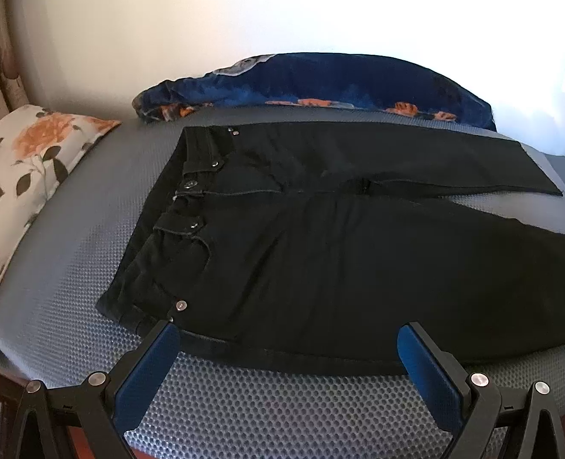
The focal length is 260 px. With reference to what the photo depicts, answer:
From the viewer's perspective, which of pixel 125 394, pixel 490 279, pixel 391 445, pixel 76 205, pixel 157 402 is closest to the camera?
pixel 125 394

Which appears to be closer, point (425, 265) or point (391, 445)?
point (391, 445)

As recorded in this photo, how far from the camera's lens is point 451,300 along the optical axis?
0.214 m

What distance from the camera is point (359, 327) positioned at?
0.675 feet

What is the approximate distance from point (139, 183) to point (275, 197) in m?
0.232

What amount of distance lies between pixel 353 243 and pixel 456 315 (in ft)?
0.425

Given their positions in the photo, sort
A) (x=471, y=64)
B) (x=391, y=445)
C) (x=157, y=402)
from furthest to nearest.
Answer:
(x=471, y=64) > (x=157, y=402) > (x=391, y=445)

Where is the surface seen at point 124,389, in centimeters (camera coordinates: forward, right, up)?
(5.9, -4.9, -4.8)

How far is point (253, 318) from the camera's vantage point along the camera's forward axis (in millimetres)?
214

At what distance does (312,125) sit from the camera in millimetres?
439

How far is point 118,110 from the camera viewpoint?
61.1 centimetres

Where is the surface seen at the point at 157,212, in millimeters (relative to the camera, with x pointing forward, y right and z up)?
(306, -158, 23)

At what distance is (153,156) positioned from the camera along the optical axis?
1.383 ft

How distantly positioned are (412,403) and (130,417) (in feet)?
0.653

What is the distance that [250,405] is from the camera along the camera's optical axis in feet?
0.560

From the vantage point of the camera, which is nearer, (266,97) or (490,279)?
(490,279)

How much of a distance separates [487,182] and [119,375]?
1.603ft

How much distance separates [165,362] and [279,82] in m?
0.504

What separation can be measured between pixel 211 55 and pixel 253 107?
0.600ft

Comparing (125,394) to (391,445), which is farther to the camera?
(391,445)

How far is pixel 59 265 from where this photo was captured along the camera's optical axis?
270 millimetres

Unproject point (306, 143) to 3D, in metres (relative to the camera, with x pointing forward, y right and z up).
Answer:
(0.394, 0.036, 0.133)

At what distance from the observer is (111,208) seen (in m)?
0.338
